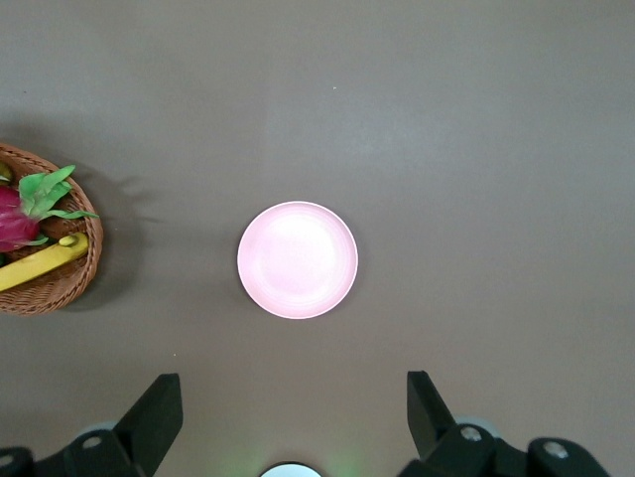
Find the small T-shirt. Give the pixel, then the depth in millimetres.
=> No small T-shirt visible
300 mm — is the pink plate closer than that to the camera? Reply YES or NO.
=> NO
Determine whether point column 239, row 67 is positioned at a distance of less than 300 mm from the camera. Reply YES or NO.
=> NO
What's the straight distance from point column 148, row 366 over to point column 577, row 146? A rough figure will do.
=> ~832 mm
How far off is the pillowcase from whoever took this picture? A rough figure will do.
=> No pillowcase visible
